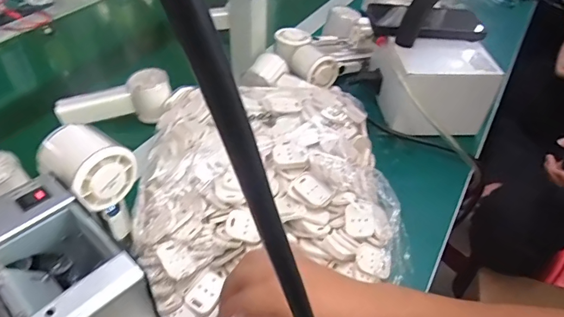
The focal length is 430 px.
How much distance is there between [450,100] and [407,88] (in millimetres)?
69

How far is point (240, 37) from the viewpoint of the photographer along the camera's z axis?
0.629m

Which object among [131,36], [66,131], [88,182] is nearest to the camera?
[88,182]

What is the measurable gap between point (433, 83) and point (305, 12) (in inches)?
29.28

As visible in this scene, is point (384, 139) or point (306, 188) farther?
point (384, 139)

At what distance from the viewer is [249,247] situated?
428 millimetres

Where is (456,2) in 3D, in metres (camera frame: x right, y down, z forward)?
(0.359, -0.320, 0.876)

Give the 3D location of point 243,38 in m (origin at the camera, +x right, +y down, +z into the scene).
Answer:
(-0.057, -0.177, 0.628)

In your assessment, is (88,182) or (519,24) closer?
(88,182)

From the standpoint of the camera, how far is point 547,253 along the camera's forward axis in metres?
0.772

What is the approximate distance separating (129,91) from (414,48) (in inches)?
15.27

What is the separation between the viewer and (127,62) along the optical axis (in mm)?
1068

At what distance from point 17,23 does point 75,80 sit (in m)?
0.195

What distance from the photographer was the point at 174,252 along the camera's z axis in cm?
41.5

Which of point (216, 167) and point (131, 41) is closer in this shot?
point (216, 167)

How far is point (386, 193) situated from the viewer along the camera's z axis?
1.387 feet

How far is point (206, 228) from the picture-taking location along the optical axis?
0.437 meters

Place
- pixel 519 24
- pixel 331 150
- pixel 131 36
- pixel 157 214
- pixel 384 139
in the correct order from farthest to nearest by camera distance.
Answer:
pixel 131 36, pixel 519 24, pixel 384 139, pixel 331 150, pixel 157 214

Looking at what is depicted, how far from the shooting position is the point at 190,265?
1.350ft

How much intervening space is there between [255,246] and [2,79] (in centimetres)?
68.1

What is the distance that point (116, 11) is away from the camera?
101.9 centimetres

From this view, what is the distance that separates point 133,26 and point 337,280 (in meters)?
0.945

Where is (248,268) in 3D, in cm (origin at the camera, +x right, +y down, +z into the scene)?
(-2.8, 9.3, 35.7)
